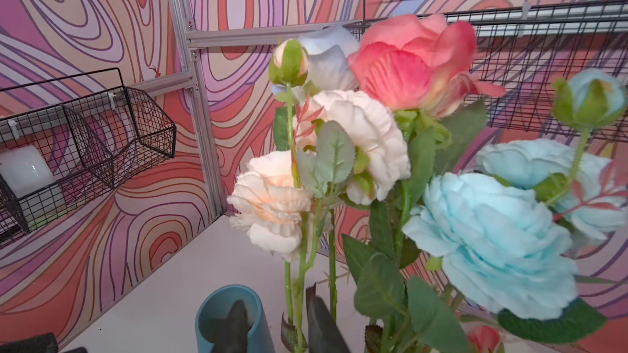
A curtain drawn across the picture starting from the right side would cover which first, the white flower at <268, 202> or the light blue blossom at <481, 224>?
the light blue blossom
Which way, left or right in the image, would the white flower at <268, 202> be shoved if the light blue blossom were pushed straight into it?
left
